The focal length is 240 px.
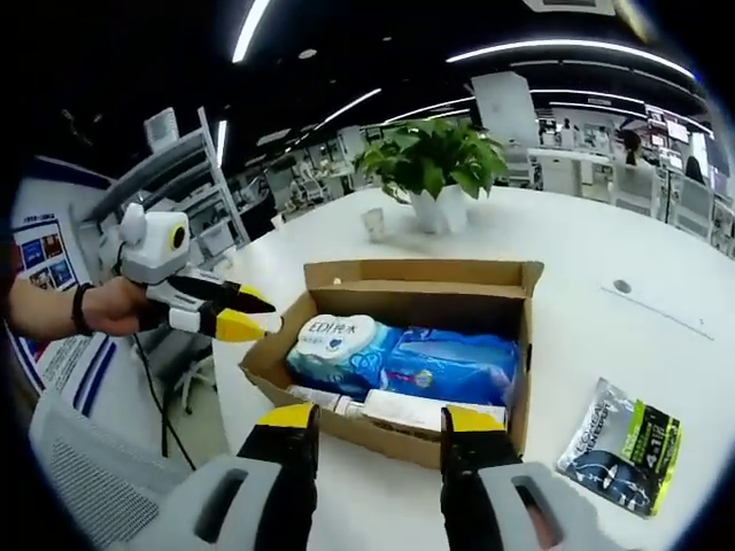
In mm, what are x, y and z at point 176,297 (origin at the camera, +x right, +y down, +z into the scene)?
(-188, 2, 167)

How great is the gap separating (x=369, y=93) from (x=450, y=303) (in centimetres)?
573.2

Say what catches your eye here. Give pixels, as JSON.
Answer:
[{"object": "black-and-green pouch", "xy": [627, 449]}]

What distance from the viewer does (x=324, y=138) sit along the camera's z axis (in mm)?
4929

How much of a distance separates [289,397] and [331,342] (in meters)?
0.086

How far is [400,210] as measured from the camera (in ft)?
2.975

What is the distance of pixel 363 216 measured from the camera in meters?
0.669

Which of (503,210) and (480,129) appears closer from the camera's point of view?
(480,129)

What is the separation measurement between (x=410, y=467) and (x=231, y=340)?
8.12 inches

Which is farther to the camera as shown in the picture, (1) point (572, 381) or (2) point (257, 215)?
(2) point (257, 215)

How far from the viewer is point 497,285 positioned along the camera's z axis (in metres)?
0.353

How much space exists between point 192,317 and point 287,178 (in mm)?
5968

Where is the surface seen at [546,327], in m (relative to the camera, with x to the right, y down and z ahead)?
(0.224, 0.043, 0.271)

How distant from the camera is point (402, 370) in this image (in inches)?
8.80

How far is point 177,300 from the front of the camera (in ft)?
0.542

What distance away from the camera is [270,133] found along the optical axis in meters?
4.128

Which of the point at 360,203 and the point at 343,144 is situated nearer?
the point at 360,203

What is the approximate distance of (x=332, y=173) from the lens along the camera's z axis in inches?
206.19
